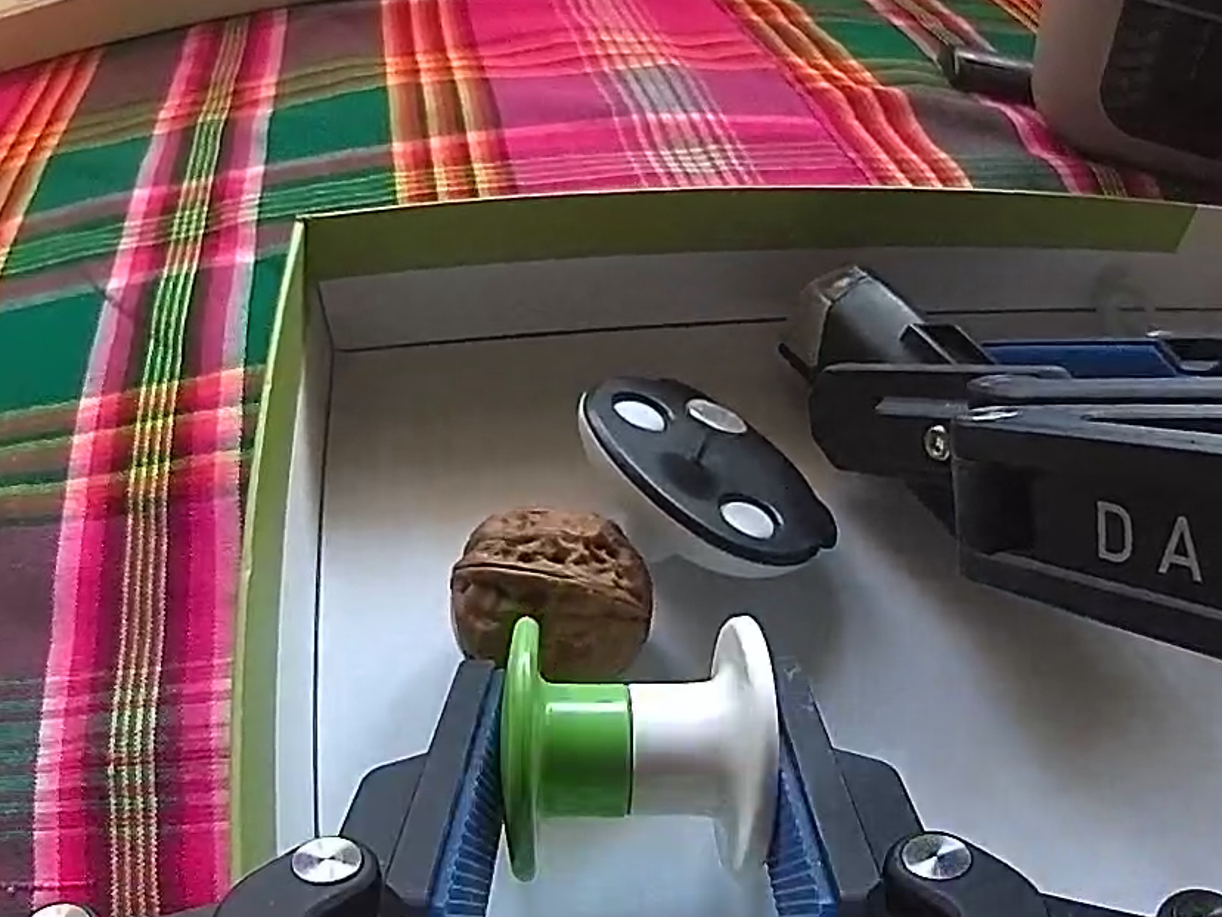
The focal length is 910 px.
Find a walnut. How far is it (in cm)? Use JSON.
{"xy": [570, 572], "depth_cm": 12.6}
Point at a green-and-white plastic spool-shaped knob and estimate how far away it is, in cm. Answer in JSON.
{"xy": [579, 744], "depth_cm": 10.1}
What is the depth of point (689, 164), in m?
0.236
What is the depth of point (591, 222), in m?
0.167
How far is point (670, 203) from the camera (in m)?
0.166
